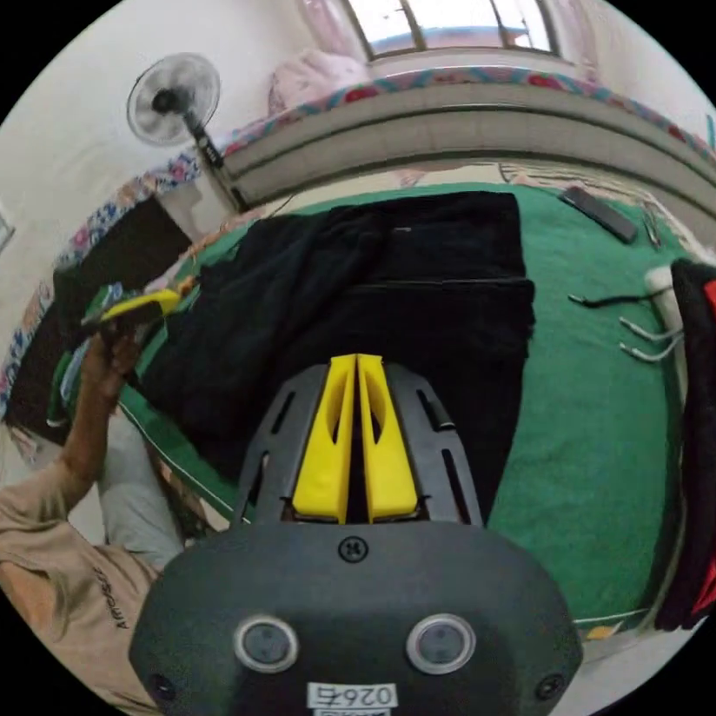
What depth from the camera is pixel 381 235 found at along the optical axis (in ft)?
1.57

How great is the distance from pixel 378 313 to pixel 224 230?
46.81 inches

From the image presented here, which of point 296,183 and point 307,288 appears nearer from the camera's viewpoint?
point 307,288

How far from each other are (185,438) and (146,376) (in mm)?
246

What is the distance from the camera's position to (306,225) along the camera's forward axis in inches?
22.24

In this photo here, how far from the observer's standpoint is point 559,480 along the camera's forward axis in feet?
0.64

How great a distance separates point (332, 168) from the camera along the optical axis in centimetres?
132.1

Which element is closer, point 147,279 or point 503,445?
point 503,445

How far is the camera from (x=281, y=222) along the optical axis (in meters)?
0.59

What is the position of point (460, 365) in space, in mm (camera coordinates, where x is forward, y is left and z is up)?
(303, -134, -9)

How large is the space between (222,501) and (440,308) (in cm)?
46.3

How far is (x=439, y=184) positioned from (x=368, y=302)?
0.52 m

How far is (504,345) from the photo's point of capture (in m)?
0.28

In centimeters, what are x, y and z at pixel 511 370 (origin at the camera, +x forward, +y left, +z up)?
(27.1, -19.3, -1.5)

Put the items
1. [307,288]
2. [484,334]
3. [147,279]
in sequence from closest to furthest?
[484,334] → [307,288] → [147,279]

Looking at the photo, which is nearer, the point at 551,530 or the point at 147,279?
the point at 551,530

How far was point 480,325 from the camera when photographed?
30.6cm

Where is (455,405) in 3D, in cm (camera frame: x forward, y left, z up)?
(28.5, -12.2, -5.8)

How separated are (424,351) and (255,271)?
18.54 inches

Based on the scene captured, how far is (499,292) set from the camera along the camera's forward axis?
0.31m

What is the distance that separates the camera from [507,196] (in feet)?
1.33

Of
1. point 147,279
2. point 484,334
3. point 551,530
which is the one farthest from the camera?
point 147,279

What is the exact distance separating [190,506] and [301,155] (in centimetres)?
187.0
